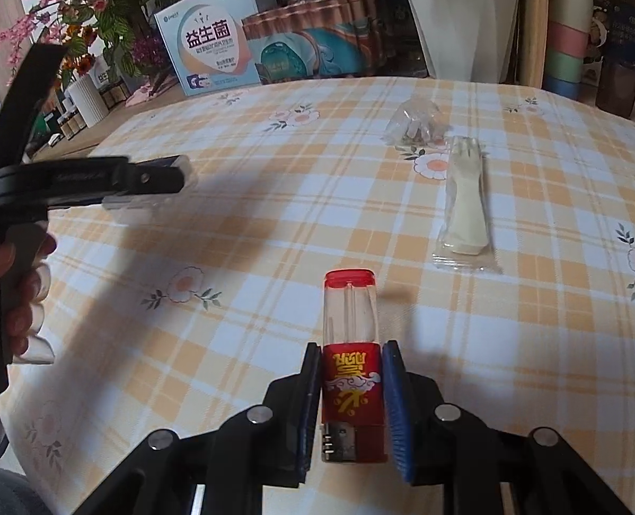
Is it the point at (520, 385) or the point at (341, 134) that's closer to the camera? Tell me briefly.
The point at (520, 385), it seems.
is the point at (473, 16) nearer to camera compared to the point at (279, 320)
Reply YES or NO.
NO
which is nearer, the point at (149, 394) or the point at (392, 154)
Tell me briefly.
The closer one is the point at (149, 394).
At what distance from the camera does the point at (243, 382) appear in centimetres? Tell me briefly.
Somewhere near 15.8 centimeters.
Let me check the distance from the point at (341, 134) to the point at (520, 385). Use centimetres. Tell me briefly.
Approximately 26.2 centimeters.
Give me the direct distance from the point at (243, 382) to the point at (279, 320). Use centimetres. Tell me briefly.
About 4.0 centimeters.
